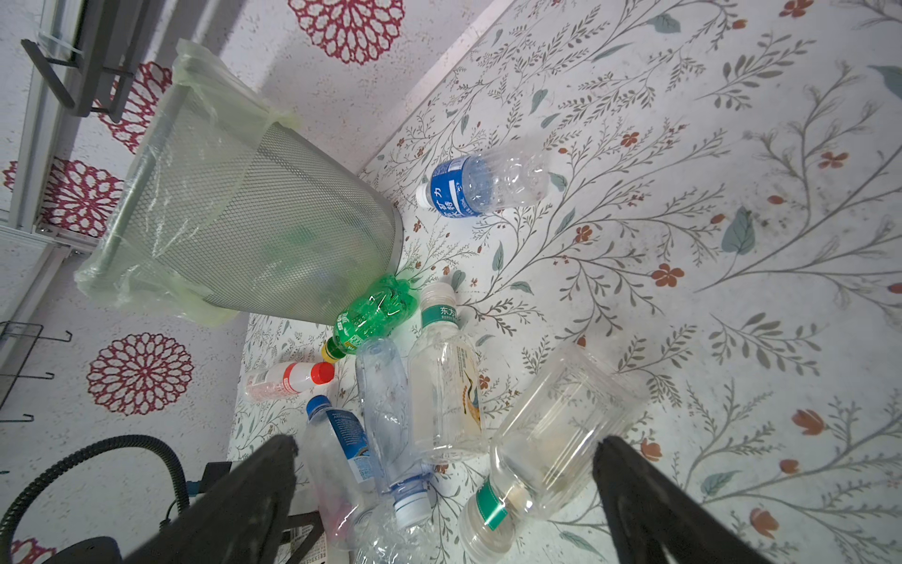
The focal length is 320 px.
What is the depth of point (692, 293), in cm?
22.6
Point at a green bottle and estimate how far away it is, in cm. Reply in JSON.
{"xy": [383, 308], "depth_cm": 39.3}
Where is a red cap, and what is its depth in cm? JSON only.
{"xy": [324, 371], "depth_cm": 48.6}
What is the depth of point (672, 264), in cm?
23.9
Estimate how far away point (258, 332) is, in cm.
77.2
